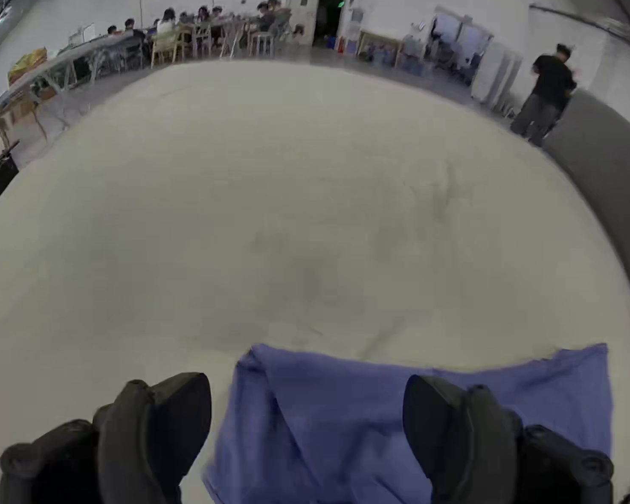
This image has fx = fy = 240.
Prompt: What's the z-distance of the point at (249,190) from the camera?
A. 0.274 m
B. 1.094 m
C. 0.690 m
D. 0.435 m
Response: A

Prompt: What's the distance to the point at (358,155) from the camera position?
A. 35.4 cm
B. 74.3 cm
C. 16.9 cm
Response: A

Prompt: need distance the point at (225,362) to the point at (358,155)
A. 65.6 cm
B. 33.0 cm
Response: B

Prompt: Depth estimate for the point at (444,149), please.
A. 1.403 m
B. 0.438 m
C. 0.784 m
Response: B

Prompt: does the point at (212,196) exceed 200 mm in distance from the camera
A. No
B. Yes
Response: B

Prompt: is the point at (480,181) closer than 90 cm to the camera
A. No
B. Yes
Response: B

